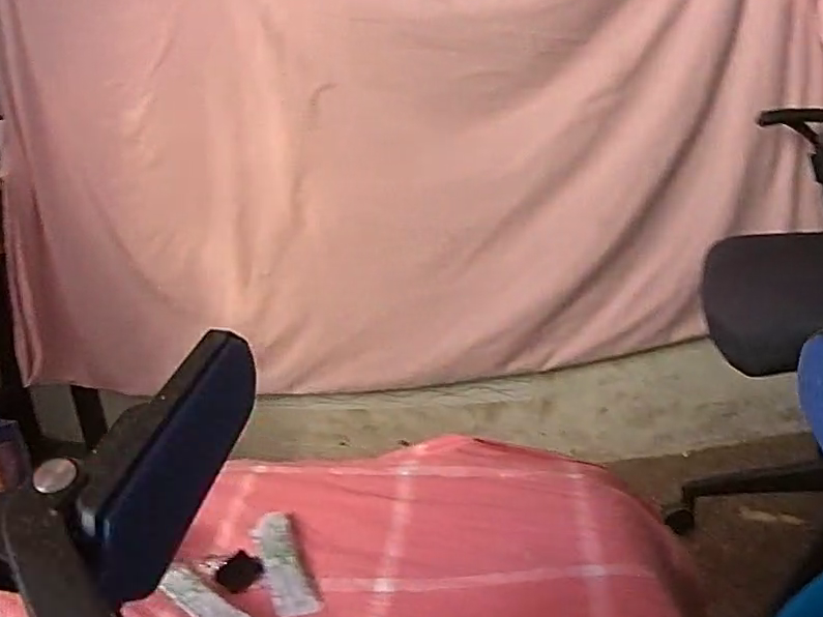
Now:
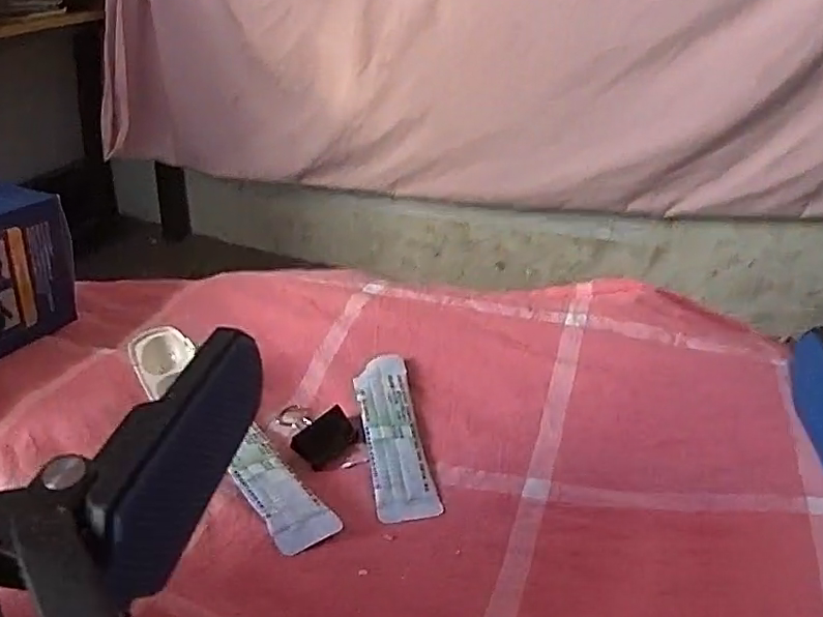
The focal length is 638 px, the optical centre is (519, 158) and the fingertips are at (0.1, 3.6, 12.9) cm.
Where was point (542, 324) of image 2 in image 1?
[383, 477]
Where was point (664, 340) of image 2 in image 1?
[478, 474]
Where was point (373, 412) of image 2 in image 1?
[266, 550]
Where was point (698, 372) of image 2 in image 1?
[506, 492]
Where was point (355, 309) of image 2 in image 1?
[248, 484]
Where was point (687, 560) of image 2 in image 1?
[501, 614]
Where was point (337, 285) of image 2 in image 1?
[234, 470]
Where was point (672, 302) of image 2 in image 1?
[487, 447]
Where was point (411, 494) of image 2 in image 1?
[299, 599]
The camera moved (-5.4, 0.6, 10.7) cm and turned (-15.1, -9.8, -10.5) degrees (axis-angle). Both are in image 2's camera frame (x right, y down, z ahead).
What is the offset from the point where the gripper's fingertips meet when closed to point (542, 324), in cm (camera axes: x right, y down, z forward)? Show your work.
Match in image 1: (383, 477)
Lens distortion: too large to triangulate
Estimated depth ≈ 29.2 cm
Right of the camera ≈ 1.1 cm
Down from the camera ≈ 7.8 cm
Offset = (right, down, depth) - fingertips = (1.1, 7.8, 29.2) - (0.1, 3.6, 12.9) = (1.0, 4.2, 16.3) cm
Between the fingers? no
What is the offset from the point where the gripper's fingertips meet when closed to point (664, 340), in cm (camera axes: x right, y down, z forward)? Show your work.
Match in image 1: (478, 474)
Lens distortion: too large to triangulate
Estimated depth ≈ 28.4 cm
Right of the camera ≈ 6.7 cm
Down from the camera ≈ 8.5 cm
Offset = (right, down, depth) - fingertips = (6.7, 8.5, 28.4) - (0.1, 3.6, 12.9) = (6.6, 4.9, 15.5) cm
Between the fingers? no
